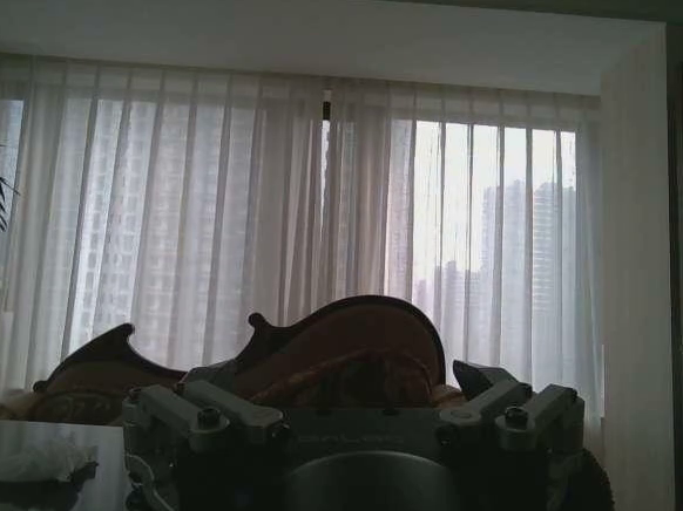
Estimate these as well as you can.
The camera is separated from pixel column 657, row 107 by 6.2 feet.
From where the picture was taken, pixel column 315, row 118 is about 8.8 feet away.
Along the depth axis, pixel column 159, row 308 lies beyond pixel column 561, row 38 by 1.5 feet.
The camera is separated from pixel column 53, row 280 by 8.0 feet.
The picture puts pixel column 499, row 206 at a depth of 8.9 feet.
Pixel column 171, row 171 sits 8.4 feet from the camera.
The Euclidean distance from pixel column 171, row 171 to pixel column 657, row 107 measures 7.7 feet.
